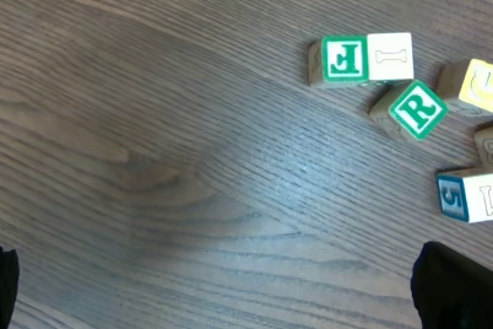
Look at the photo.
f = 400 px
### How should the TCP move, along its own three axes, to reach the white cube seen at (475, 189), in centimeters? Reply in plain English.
Measured from the fingertips in the end effector's frame, the white cube seen at (475, 189) lies 17.6 centimeters right, 7.7 centimeters down and 13.7 centimeters forward.

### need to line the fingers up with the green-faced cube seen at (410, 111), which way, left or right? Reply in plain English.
The green-faced cube seen at (410, 111) is positioned to the gripper's right.

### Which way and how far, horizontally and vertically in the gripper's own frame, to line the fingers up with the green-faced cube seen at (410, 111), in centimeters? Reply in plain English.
Aligning the claw with the green-faced cube seen at (410, 111) in gripper coordinates takes 13.6 centimeters right and 3.3 centimeters down.

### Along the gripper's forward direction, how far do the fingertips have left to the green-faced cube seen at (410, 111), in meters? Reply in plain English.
Ignoring sideways offset, the green-faced cube seen at (410, 111) is ahead of the fingertips along the gripper's pointing direction by 0.162 meters.

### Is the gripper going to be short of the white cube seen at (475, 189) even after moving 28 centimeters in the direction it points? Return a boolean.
false

